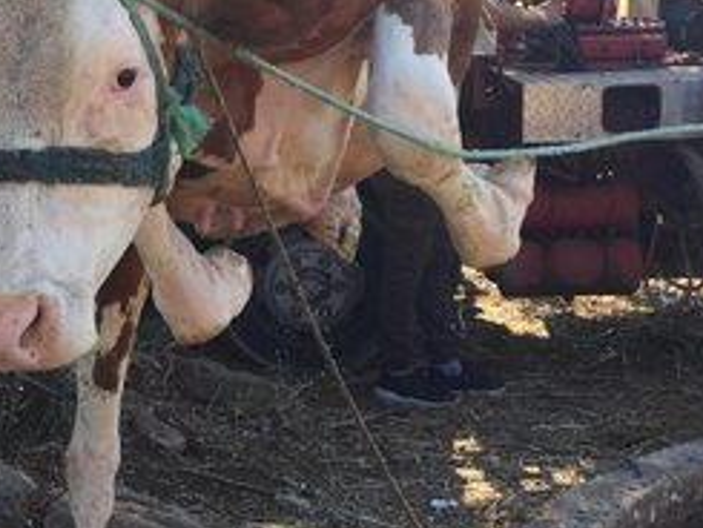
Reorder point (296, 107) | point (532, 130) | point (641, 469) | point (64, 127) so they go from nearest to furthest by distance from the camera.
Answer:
point (64, 127)
point (296, 107)
point (641, 469)
point (532, 130)

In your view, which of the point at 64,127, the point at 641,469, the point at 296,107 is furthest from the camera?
the point at 641,469

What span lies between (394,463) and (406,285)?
0.91 meters

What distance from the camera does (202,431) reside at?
6.23m

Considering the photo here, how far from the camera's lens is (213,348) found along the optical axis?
7385mm

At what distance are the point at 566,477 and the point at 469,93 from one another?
184 cm

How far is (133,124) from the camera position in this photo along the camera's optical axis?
2.97 meters

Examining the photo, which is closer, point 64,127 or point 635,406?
point 64,127

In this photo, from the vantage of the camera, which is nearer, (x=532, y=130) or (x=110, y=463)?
(x=110, y=463)

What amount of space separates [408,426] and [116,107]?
396cm

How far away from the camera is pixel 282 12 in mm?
3259

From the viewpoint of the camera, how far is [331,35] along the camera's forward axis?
363 centimetres

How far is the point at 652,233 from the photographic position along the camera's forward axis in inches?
308

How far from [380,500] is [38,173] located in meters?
3.19

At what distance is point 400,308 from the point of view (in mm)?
6907

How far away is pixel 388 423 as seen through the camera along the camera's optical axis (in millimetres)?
6795

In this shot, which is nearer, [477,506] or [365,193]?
[477,506]

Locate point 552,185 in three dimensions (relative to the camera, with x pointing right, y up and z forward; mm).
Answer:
(844, 337, 7424)

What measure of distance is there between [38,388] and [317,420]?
1534 mm

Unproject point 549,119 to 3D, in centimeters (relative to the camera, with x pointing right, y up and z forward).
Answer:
(80, 59, 708)

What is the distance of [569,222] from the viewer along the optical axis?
7500 mm

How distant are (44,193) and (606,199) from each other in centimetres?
492

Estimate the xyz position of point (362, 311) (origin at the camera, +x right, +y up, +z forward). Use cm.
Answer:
(5, -20, 747)
